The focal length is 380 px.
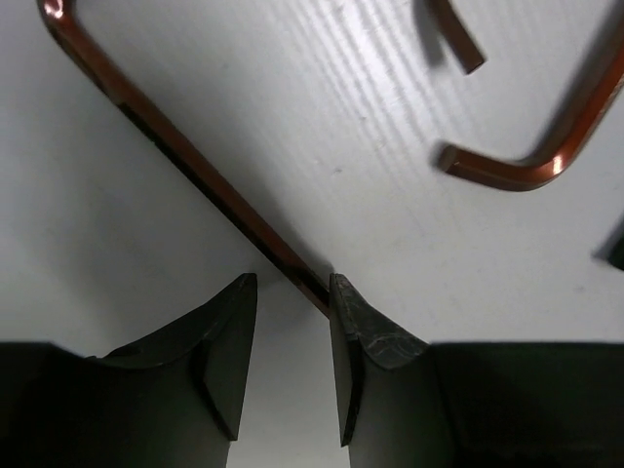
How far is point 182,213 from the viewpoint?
136 millimetres

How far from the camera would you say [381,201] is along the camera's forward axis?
0.468 ft

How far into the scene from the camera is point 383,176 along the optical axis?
5.45 inches

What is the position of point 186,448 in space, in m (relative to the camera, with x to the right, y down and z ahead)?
(-0.023, 0.042, 0.075)

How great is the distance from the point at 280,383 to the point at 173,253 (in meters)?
0.080

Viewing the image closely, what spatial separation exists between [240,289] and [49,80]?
0.085 m

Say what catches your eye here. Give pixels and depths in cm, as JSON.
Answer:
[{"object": "hex key", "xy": [195, 166], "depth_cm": 12.8}]

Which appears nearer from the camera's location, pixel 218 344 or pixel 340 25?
pixel 218 344

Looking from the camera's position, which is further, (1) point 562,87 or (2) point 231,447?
(2) point 231,447

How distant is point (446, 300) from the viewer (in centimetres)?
16.6

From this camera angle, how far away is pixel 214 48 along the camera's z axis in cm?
11.5

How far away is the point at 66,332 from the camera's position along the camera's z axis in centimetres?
15.2

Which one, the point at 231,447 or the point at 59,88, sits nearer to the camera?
the point at 59,88

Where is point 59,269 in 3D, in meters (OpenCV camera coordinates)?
(-0.090, 0.012, 0.140)

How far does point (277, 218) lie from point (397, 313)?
69mm

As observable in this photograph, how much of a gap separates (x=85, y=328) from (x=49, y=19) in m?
0.109

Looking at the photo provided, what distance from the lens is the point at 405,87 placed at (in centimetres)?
12.6

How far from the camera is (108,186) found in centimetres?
12.9
